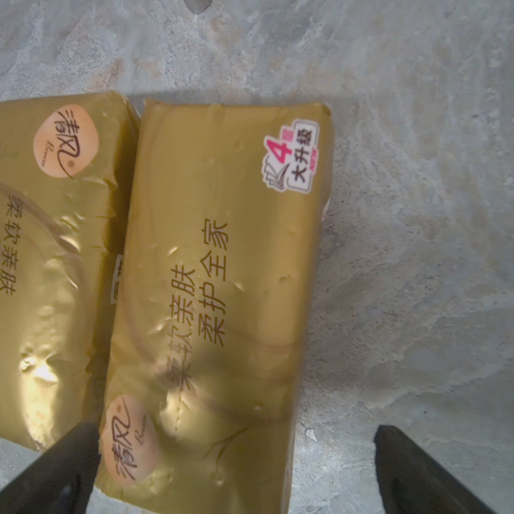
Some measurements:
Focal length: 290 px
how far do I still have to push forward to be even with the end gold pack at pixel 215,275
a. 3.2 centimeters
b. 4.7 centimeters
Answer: a
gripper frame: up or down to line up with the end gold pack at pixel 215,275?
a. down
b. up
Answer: b
